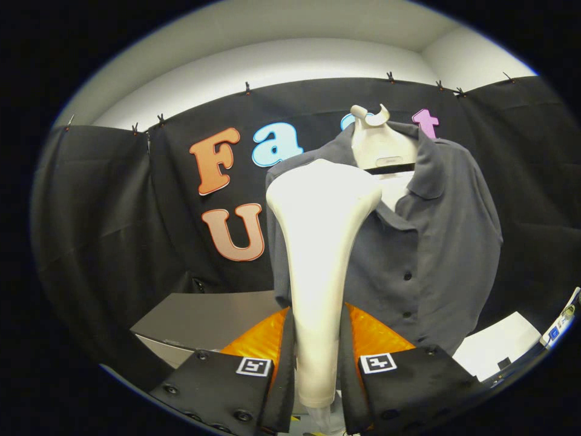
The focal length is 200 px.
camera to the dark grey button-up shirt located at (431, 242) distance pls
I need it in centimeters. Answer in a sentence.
The distance from the camera to the dark grey button-up shirt located at (431, 242) is 28.1cm.
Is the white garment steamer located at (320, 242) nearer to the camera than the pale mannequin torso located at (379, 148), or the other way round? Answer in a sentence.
Between the pale mannequin torso located at (379, 148) and the white garment steamer located at (320, 242), the one more in the foreground is the white garment steamer.
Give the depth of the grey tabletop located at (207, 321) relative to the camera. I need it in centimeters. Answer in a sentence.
The depth of the grey tabletop located at (207, 321) is 46.9cm.
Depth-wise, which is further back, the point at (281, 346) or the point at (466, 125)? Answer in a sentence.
Of the point at (281, 346) and the point at (466, 125), the one with the larger depth is the point at (466, 125).
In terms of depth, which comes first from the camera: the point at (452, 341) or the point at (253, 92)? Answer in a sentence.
Between the point at (452, 341) and the point at (253, 92), the one that comes first in depth is the point at (452, 341).
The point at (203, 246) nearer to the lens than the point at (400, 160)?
No
